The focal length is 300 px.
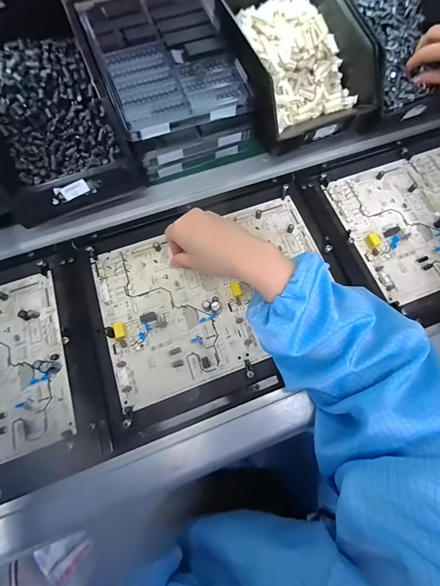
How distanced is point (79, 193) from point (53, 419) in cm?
26.1

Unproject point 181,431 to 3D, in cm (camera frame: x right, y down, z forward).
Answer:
(-4.0, 14.8, 33.7)

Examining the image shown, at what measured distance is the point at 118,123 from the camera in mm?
332

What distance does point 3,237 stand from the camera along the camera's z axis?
16.03 inches

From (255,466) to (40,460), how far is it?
30.2 cm

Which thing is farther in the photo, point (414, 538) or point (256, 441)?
point (256, 441)

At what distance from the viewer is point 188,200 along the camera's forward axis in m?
0.424

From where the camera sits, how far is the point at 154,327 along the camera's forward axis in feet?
1.224

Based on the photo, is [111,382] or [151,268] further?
[151,268]

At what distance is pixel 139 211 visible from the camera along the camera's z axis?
414 millimetres

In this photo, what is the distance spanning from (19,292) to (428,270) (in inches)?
20.82

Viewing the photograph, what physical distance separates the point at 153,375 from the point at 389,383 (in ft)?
0.801

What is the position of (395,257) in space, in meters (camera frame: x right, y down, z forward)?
(0.237, -0.049, 0.385)

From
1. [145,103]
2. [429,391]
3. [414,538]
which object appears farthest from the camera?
[145,103]

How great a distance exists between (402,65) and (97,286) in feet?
1.720

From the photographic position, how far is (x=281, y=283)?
285 mm

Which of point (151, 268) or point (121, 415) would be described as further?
point (151, 268)

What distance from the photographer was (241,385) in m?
0.350

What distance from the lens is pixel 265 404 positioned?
0.338 metres

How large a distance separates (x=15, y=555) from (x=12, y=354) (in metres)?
0.190

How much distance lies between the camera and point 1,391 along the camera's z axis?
1.177 ft

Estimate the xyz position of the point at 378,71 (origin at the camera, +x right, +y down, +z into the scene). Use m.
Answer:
(0.200, -0.278, 0.342)

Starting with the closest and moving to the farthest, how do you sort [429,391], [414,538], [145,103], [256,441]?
[414,538] → [429,391] → [256,441] → [145,103]
